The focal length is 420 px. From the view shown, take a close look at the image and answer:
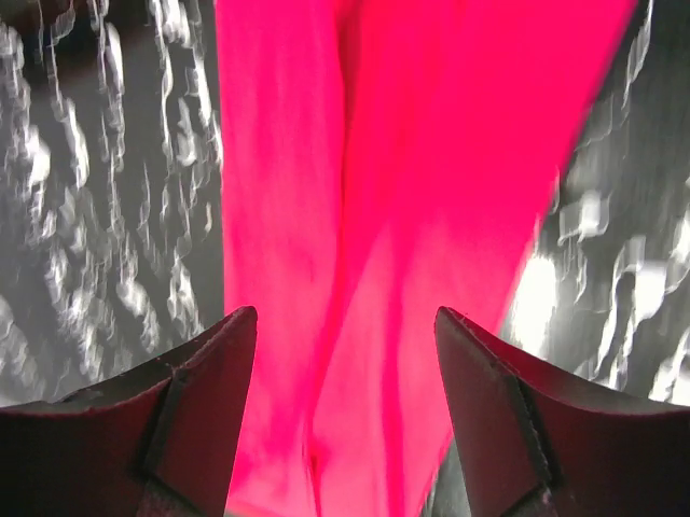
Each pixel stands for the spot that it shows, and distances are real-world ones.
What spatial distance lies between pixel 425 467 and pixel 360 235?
170 millimetres

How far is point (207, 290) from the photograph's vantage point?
32.0 cm

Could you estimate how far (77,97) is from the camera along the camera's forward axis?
30.0 cm

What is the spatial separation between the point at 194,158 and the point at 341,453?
235 millimetres

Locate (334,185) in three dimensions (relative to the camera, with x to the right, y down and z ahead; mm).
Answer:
(-9, -45, 246)

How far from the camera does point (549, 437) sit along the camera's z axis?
6.6cm

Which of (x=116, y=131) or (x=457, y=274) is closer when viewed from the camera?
(x=457, y=274)

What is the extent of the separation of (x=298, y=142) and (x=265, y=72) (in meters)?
0.042

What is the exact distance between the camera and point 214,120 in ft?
0.869

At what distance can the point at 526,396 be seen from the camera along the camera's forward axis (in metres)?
0.076

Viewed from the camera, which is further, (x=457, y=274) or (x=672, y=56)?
(x=457, y=274)

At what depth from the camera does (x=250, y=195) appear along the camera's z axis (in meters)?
0.273

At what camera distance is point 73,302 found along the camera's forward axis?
39.0 centimetres

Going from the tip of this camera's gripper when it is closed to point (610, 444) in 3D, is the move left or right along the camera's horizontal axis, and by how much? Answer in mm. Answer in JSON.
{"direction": "right", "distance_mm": 34}

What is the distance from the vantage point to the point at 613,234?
205 mm

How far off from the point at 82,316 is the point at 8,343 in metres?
0.151

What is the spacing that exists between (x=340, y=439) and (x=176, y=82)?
10.55 inches

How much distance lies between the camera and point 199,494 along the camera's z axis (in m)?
0.094

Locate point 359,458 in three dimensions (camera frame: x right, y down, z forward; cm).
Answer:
(0.7, 14.3, 30.7)

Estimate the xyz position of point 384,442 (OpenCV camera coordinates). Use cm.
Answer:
(2.4, 12.5, 29.2)

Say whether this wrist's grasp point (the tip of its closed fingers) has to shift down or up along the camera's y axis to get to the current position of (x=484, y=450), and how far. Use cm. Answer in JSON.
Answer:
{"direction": "down", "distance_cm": 2.5}

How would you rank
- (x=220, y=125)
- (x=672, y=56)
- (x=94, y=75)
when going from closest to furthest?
1. (x=672, y=56)
2. (x=220, y=125)
3. (x=94, y=75)

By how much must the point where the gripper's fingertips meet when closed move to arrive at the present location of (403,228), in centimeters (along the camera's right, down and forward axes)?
(3.3, -3.9, 9.1)

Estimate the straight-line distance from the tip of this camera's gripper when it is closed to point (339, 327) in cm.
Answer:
13.5

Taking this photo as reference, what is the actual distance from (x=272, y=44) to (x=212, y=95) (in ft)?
0.175

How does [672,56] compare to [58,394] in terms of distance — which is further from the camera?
[58,394]

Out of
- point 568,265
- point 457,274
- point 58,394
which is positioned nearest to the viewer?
point 568,265
